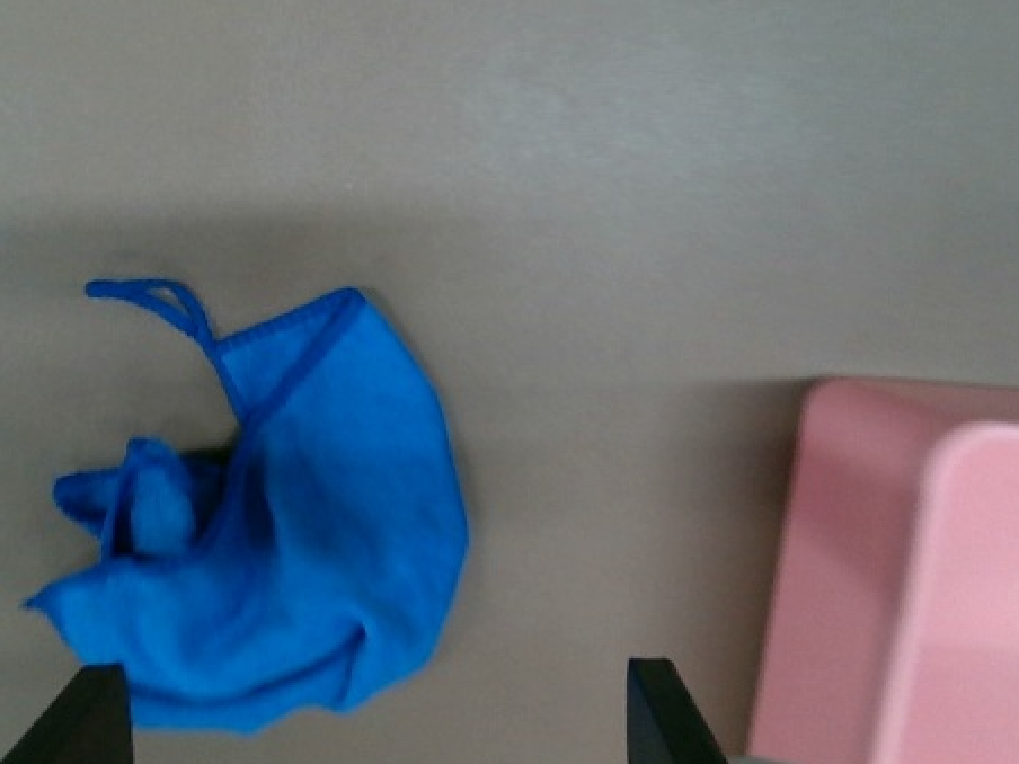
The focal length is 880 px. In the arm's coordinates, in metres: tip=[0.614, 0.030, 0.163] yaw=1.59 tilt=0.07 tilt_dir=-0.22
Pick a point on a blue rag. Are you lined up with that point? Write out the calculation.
Blue rag: pixel (273, 578)
Spot straight below the gripper: (408, 445)
Gap right in the picture ≈ -0.045 m
Gap up in the picture ≈ -0.035 m
Picture right, in the arm's axes = (cos(yaw), sin(yaw)) = (cos(1.59), sin(1.59)) = (-0.019, 1.000)
Picture up, in the arm's axes = (-sin(yaw), cos(yaw)) = (-1.000, -0.019)
Move = gap right · picture right + gap up · picture up = -0.045 · (-0.019, 1.000) + (-0.035) · (-1.000, -0.019) = (0.036, -0.044) m
Goal = tip + move = (0.614, 0.030) + (0.036, -0.044) = (0.650, -0.014) m
Distance to move = √(0.036² + (-0.044)²) = 0.057 m
Lined up (within 0.02 m)? 0.057 ≥ 0.02, so no
